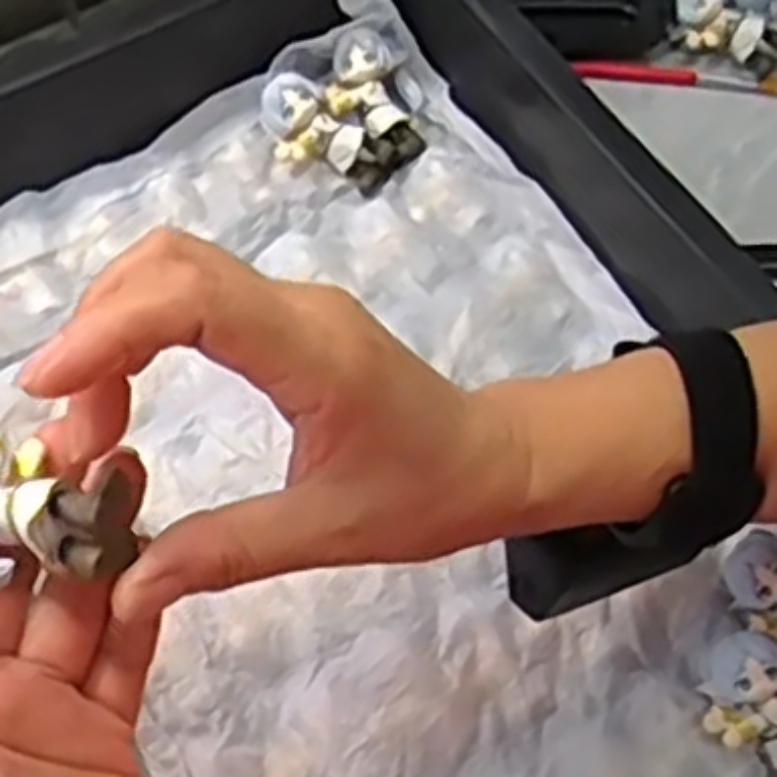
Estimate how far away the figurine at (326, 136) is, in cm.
54.5
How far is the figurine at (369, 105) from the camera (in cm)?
55.1
